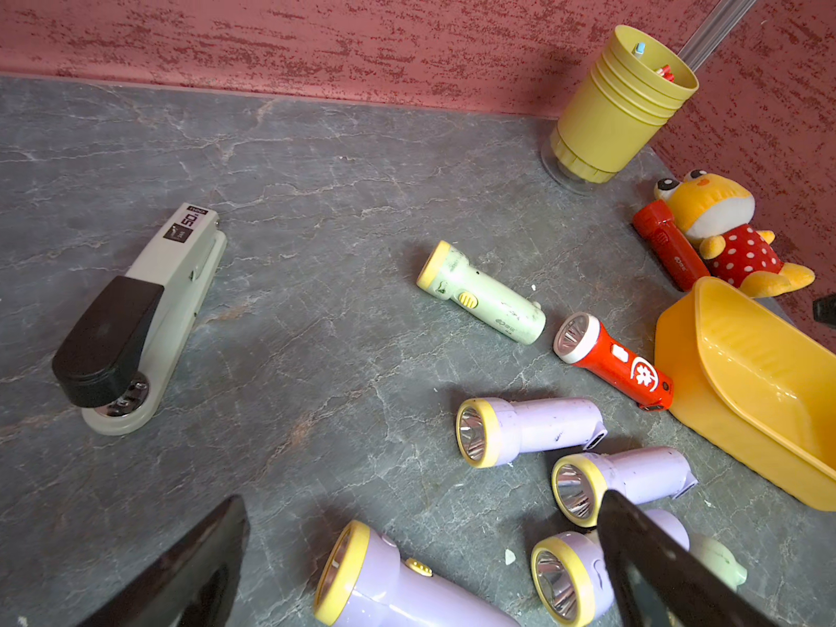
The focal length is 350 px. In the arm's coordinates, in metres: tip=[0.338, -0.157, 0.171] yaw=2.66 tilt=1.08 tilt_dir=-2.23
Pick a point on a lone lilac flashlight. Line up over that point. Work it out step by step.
Lone lilac flashlight: pixel (375, 581)
Where the gripper would land: (353, 535)
Offset right in the picture ≈ 0.013 m
Offset up in the picture ≈ -0.019 m
Picture right, in the arm's axes = (cos(yaw), sin(yaw)) = (cos(2.66), sin(2.66)) = (-0.886, 0.463)
Picture up, in the arm's axes = (-sin(yaw), cos(yaw)) = (-0.463, -0.886)
Move = offset right * picture right + offset up * picture up = 0.013 * (-0.886, 0.463) + (-0.019) * (-0.463, -0.886) = (-0.003, 0.023) m
New position = tip + move = (0.338, -0.157) + (-0.003, 0.023) = (0.335, -0.134) m
Length of the move = sqrt((-0.003)^2 + 0.023^2) = 0.023 m
Lined up already (within 0.02 m)? 0.023 >= 0.02, so no
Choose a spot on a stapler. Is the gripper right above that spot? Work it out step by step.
Stapler: pixel (142, 314)
Where the gripper would land: (353, 535)
Offset right in the picture ≈ -0.130 m
Offset up in the picture ≈ 0.096 m
Picture right, in the arm's axes = (cos(yaw), sin(yaw)) = (cos(2.66), sin(2.66)) = (-0.886, 0.463)
Picture up, in the arm's axes = (-sin(yaw), cos(yaw)) = (-0.463, -0.886)
Move = offset right * picture right + offset up * picture up = -0.130 * (-0.886, 0.463) + 0.096 * (-0.463, -0.886) = (0.071, -0.145) m
New position = tip + move = (0.338, -0.157) + (0.071, -0.145) = (0.409, -0.302) m
Length of the move = sqrt(0.071^2 + (-0.145)^2) = 0.161 m
Lined up (within 0.02 m)? 0.161 >= 0.02, so no
